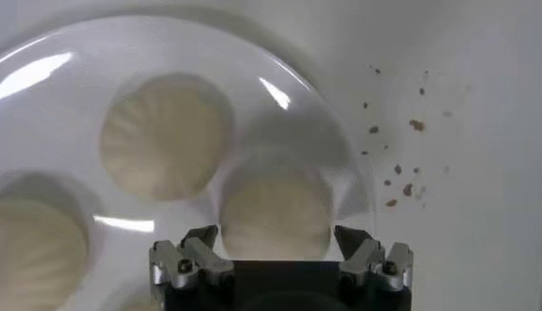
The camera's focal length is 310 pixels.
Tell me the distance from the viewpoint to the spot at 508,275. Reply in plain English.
Depth: 11.3 inches.
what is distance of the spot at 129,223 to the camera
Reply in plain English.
Roughly 8.8 inches from the viewpoint.
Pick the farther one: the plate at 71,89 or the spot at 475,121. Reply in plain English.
The spot at 475,121 is deeper.
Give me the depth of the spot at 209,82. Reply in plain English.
8.7 inches from the camera.
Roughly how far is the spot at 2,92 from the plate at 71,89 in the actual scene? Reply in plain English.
Estimated: 1.5 inches.
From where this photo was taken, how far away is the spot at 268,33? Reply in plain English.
9.5 inches from the camera.
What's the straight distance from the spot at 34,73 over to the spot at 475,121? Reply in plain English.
I'd say 13.6 inches.
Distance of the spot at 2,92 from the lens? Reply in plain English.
Roughly 7.5 inches.
